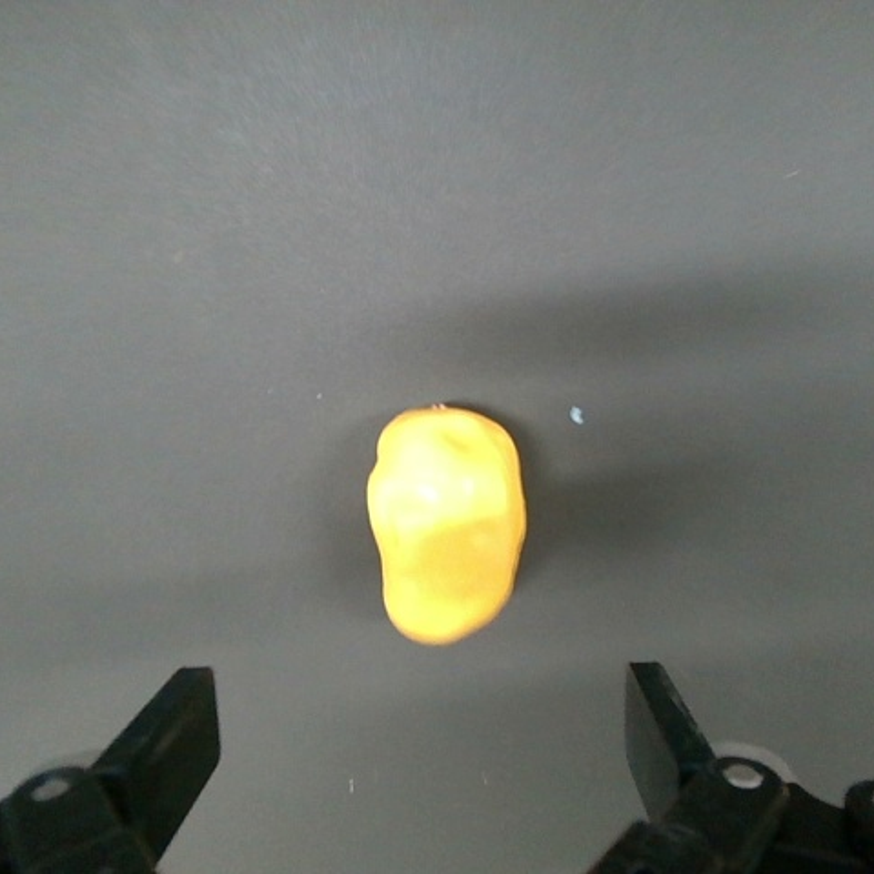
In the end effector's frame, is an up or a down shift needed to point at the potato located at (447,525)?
up

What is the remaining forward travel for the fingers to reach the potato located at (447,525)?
approximately 88 mm

